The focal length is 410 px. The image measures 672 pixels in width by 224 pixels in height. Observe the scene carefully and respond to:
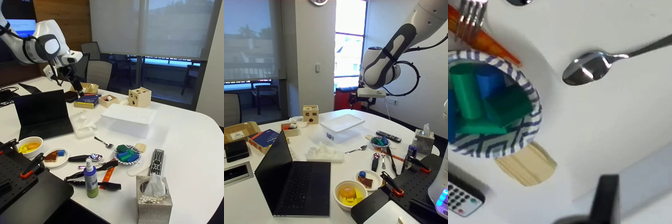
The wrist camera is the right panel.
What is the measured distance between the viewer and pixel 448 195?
624 mm

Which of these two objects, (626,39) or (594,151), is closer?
(626,39)

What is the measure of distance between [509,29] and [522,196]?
0.26 meters

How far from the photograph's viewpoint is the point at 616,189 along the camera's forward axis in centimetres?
14.2

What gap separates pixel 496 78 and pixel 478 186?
0.20 meters

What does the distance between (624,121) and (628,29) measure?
0.423ft

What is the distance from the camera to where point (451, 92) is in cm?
52.0

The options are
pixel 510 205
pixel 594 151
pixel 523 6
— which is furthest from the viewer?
pixel 510 205

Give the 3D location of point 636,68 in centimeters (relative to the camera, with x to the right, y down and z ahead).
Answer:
(9.4, -5.3, 50.8)

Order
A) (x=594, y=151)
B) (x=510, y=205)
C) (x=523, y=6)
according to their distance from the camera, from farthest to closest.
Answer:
(x=510, y=205)
(x=594, y=151)
(x=523, y=6)

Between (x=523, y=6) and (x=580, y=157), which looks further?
(x=580, y=157)

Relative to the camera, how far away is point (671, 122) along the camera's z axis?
54.4 centimetres

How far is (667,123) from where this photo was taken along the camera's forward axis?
1.786ft

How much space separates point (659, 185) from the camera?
60.5cm

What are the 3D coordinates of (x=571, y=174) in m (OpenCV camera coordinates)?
(0.018, 0.091, 0.611)

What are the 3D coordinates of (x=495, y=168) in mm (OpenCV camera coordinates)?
(-89, 80, 616)

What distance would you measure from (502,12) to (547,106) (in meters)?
0.13

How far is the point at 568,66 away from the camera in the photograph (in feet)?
1.70

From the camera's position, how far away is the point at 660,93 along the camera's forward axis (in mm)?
522

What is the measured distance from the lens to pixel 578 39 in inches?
19.54

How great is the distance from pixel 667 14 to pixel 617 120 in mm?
158

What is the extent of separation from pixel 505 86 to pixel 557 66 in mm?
67

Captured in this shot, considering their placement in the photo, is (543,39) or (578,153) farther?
(578,153)
